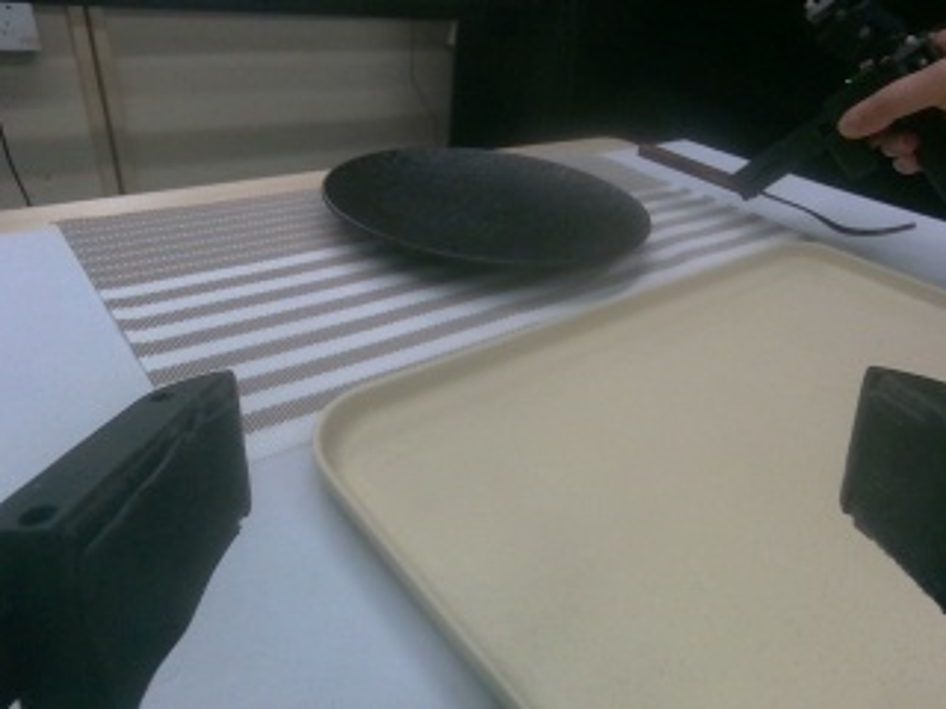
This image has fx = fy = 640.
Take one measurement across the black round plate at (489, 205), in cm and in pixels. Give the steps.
Physical size ~ 20.4 cm
Edge pixels: (322, 187), (648, 228)
Apparent size = sqrt((648 - 322)**2 + (228 - 187)**2) = 329 px
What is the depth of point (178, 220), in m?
0.391
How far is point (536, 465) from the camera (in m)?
0.234
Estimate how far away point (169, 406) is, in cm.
7.5
